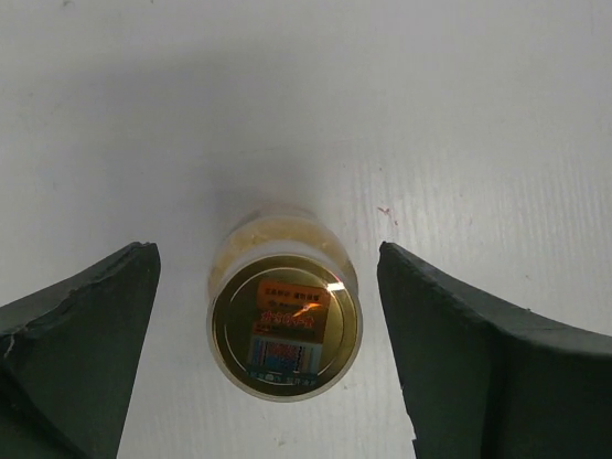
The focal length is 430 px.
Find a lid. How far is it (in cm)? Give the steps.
Position in the image: (285, 326)
Edge pixels: (212, 327), (360, 327)
Size in pixels = 360 − 212 = 148 px
Actual size ≈ 3.7 cm
Depth = focal length × actual size ÷ size in pixels = 430 × 3.7 ÷ 148 = 10.8 cm
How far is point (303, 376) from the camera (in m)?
0.108
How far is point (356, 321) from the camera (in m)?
0.108
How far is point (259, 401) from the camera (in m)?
0.206
